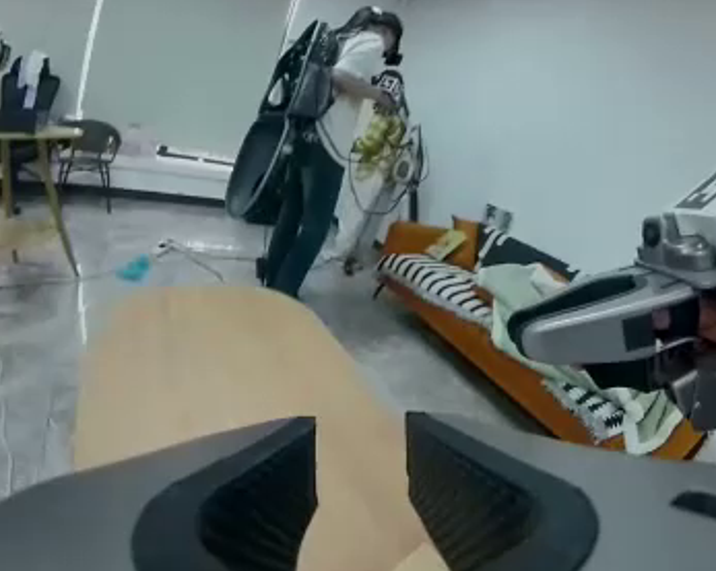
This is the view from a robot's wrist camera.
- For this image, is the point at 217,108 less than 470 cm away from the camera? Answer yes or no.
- Yes.
